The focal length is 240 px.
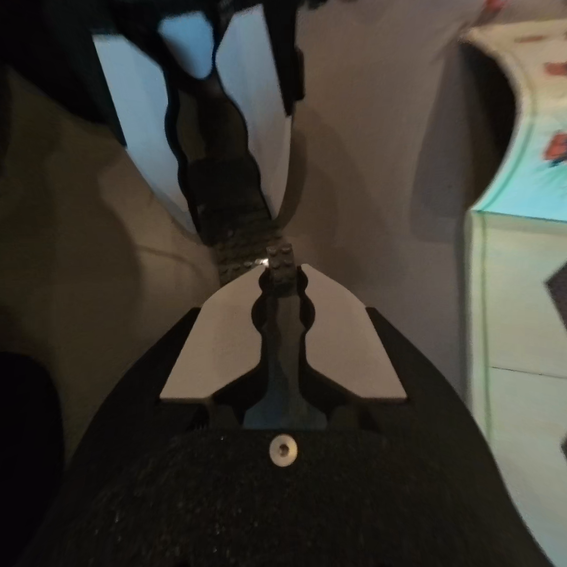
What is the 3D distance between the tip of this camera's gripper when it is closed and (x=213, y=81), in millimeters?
180

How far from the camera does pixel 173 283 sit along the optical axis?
161 mm

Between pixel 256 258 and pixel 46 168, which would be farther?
pixel 46 168

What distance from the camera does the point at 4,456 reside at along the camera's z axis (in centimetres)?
12.4

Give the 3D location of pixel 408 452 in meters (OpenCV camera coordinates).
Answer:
(0.026, 0.035, 0.049)

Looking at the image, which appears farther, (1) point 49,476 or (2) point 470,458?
(1) point 49,476

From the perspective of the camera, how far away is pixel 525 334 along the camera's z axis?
0.471 feet

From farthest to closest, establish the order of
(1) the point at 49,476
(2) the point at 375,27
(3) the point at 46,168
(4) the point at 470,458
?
(2) the point at 375,27, (3) the point at 46,168, (1) the point at 49,476, (4) the point at 470,458

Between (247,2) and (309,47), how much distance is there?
0.138 metres

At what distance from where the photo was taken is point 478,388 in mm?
138

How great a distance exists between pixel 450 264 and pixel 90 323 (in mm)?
241

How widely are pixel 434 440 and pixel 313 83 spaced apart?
0.804 feet

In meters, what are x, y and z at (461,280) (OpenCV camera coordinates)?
(0.117, -0.002, 0.156)

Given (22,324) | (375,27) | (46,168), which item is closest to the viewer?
(22,324)

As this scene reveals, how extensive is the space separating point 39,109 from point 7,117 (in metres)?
0.027

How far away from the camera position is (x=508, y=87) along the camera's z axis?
188mm

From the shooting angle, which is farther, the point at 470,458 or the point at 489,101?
the point at 489,101

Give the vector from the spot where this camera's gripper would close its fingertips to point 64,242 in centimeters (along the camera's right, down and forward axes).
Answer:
(-15.6, -2.0, 2.5)

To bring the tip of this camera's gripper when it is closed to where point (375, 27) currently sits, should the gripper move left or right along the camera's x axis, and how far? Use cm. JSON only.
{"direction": "right", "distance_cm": 8.0}

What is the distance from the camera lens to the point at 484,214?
15.9 cm

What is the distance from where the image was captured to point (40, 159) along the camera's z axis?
0.186m

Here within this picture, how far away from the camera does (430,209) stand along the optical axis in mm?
168

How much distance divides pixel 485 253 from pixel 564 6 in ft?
0.829

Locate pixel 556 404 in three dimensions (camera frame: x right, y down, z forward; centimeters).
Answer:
(15.5, 6.9, 13.5)

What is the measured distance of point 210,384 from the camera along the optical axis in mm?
66

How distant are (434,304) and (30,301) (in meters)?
0.268

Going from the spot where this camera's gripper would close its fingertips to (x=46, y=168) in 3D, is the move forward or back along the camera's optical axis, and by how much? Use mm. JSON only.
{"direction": "forward", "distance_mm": 40}
